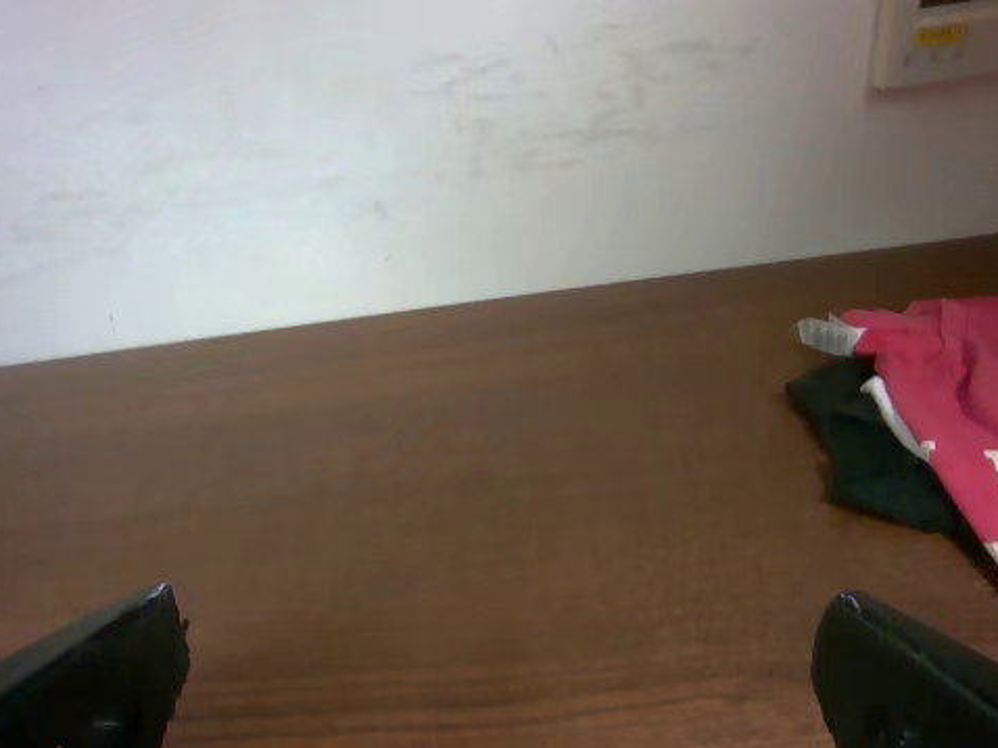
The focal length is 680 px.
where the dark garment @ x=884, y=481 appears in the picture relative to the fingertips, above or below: above
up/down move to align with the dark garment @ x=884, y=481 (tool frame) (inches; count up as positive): -5
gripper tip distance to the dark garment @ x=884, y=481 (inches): 12
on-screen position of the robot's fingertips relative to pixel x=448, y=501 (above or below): below
